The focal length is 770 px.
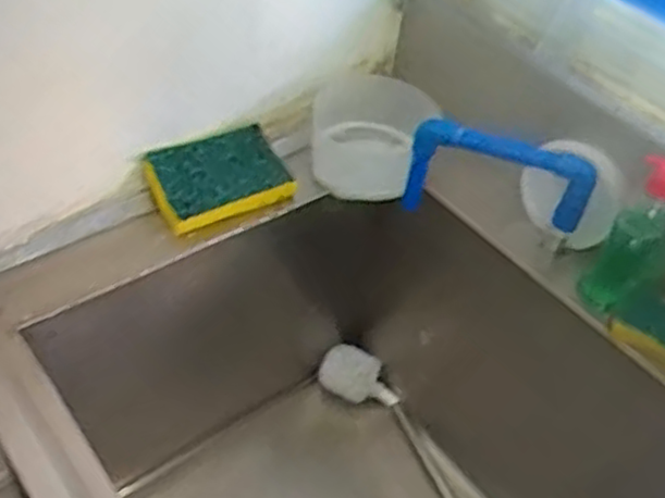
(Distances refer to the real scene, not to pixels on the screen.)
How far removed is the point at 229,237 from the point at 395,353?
0.418 meters

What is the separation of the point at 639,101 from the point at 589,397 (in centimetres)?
50.7

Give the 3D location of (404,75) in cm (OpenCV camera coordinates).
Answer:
(8.8, -21.3, 94.7)

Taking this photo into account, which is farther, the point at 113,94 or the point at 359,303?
the point at 359,303

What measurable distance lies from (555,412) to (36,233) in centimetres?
80.9

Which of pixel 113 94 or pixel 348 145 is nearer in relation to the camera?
pixel 113 94

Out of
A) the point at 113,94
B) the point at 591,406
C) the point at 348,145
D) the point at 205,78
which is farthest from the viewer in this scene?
the point at 591,406

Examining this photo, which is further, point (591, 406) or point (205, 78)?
point (591, 406)

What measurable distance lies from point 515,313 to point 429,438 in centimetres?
23.5

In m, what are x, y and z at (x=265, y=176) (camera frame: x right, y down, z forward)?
(-0.071, -0.076, 0.801)

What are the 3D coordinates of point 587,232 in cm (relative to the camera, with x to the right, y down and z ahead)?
(25.6, -1.7, 78.6)

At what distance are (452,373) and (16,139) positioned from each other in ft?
2.449

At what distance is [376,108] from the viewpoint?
0.971 metres

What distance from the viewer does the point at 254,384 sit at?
990 mm

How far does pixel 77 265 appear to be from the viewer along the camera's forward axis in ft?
2.366

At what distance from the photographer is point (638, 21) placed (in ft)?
2.591

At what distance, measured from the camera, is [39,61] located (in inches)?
21.32

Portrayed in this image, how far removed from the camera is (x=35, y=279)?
693 mm

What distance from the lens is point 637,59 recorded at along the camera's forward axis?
806 mm

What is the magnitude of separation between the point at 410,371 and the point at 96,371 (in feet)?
1.702

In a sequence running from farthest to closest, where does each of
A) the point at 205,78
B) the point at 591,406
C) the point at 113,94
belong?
the point at 591,406
the point at 205,78
the point at 113,94

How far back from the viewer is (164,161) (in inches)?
30.24

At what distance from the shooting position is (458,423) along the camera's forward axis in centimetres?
117.5
